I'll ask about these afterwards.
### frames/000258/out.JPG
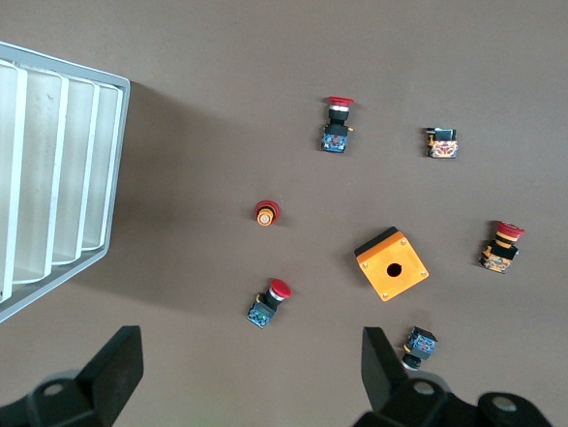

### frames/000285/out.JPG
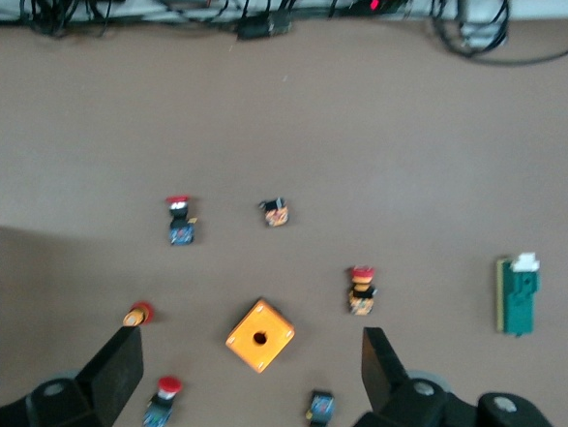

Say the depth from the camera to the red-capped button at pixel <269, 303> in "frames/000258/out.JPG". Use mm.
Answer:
about 615 mm
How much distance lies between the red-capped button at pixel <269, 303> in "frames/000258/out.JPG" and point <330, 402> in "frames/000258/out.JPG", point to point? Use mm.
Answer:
about 229 mm
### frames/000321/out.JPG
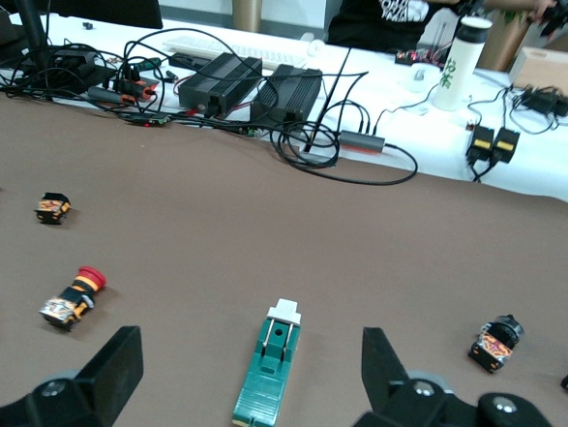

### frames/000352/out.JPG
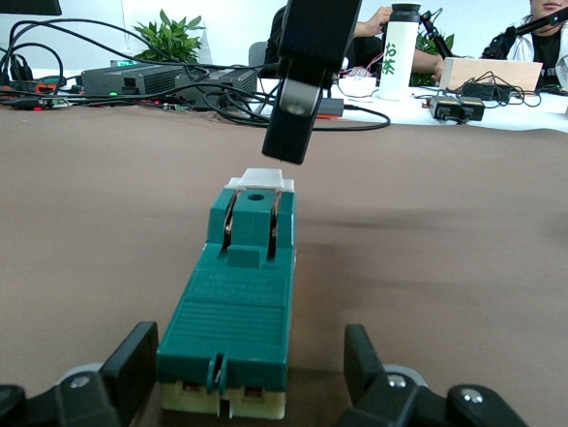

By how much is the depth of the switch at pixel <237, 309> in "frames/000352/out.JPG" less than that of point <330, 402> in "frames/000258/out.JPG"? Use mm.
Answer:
531 mm
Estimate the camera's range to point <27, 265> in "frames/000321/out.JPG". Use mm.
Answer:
about 521 mm
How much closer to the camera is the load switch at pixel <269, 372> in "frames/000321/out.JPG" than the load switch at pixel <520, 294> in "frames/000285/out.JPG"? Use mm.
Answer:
199 mm
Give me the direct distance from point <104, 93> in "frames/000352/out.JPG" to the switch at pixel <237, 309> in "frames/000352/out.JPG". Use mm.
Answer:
about 686 mm
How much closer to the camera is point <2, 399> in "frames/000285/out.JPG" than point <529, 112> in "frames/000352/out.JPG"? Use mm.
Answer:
209 mm
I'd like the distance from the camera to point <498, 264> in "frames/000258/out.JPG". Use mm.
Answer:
about 575 mm
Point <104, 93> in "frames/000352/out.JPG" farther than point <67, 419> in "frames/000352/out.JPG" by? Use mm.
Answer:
about 605 mm
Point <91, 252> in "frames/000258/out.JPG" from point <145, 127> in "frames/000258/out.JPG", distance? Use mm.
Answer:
about 213 mm
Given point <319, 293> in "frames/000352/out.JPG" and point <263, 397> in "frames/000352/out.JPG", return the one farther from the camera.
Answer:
point <319, 293> in "frames/000352/out.JPG"
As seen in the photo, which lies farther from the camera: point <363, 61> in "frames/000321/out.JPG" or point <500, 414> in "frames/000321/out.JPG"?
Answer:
point <363, 61> in "frames/000321/out.JPG"
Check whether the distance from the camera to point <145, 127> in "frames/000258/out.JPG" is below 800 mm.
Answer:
yes
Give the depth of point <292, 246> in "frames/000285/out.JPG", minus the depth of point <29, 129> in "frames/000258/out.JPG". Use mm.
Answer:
221 mm
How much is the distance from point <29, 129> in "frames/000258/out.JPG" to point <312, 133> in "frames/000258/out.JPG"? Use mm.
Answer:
about 363 mm
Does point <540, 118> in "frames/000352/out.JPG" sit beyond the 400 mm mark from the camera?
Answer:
yes
